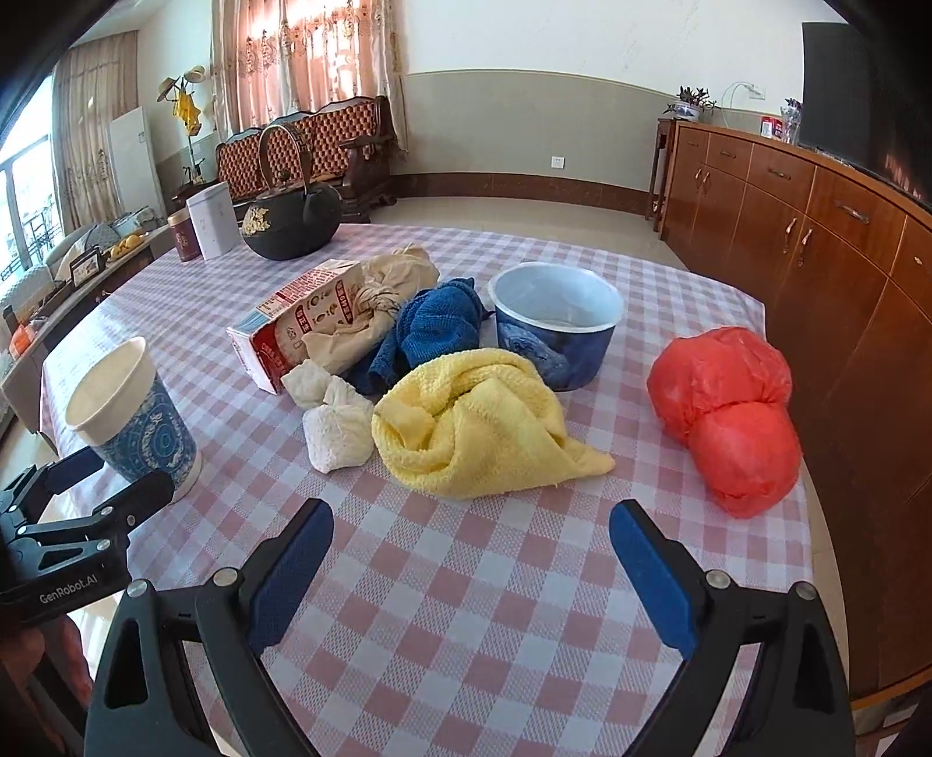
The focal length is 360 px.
the yellow cloth width across - 81 millimetres.
the yellow cloth depth - 141 millimetres.
estimated depth of the checked table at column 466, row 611 - 127 millimetres.
